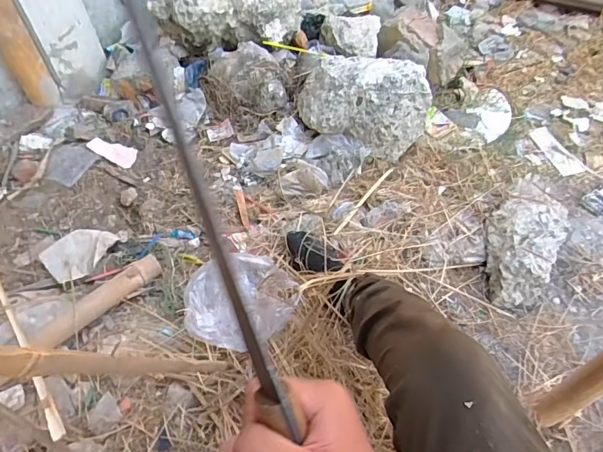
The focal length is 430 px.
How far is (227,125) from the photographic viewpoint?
4.056ft

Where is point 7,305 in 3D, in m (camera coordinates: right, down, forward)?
(-0.578, 0.156, 0.859)

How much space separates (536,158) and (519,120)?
0.15 metres

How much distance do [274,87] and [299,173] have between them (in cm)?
29.2

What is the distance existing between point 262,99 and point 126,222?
1.620 ft

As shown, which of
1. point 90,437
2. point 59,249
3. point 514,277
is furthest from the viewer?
point 59,249

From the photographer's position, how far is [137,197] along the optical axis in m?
1.08

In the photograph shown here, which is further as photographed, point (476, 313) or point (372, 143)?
point (372, 143)

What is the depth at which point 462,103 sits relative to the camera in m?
1.28

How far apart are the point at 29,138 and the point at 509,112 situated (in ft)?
4.41

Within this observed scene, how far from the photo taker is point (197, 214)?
1.04 metres

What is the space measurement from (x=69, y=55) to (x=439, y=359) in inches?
52.45

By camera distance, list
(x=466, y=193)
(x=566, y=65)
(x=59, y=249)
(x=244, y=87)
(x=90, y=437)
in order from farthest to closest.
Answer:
(x=566, y=65), (x=244, y=87), (x=466, y=193), (x=59, y=249), (x=90, y=437)

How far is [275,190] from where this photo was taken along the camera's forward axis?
108.9 cm

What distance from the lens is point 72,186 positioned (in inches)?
43.84

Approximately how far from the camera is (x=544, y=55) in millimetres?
1389

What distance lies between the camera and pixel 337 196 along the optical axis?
1076 millimetres

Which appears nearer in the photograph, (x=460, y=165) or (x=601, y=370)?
(x=601, y=370)

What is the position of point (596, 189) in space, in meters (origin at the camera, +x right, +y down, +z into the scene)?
(0.753, -0.092, 1.065)

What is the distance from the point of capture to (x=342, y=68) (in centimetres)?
110.8

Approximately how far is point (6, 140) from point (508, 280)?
1.30 meters

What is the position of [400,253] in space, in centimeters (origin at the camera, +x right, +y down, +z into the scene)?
(22.1, 6.0, 94.2)

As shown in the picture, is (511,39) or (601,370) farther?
(511,39)
